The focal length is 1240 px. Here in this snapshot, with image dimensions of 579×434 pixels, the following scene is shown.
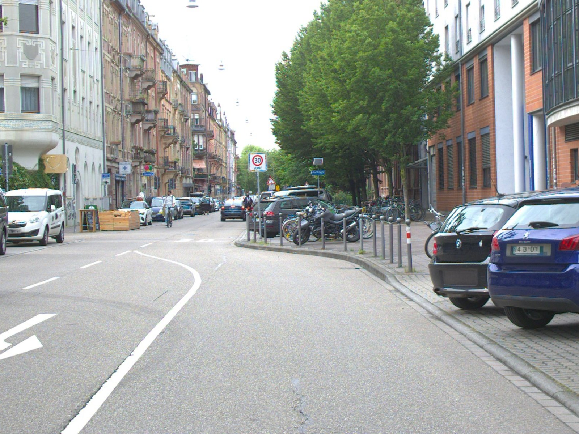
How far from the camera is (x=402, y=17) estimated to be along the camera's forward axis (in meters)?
51.8

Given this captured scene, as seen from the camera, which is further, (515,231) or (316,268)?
(316,268)

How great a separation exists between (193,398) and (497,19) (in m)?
44.0

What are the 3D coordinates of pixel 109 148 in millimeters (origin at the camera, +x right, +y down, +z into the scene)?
(-11369, -4329, 78332)

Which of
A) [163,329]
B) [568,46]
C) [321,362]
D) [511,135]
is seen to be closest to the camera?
[321,362]

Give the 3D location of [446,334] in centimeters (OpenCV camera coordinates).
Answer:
(168, 125, 1325)

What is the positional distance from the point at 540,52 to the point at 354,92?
1259 centimetres

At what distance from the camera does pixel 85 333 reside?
13369 mm

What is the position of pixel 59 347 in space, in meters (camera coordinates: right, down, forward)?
(-2.27, 1.28, 12.23)

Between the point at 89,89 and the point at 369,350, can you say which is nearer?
the point at 369,350

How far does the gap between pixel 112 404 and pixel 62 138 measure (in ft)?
165

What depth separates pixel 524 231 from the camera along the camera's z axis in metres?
12.2

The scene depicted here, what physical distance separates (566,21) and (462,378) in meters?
25.8

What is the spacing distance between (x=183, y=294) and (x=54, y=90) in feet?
132

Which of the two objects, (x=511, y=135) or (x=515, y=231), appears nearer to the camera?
(x=515, y=231)

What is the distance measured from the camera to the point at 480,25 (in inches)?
2216

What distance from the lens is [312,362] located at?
36.3 feet

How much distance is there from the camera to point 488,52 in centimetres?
5298

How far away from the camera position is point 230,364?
35.8 ft

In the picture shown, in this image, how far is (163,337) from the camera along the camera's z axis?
42.8 feet

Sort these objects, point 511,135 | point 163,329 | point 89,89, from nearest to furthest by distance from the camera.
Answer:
point 163,329 → point 511,135 → point 89,89

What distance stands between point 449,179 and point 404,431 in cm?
6056

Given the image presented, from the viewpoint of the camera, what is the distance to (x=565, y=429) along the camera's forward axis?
7793mm
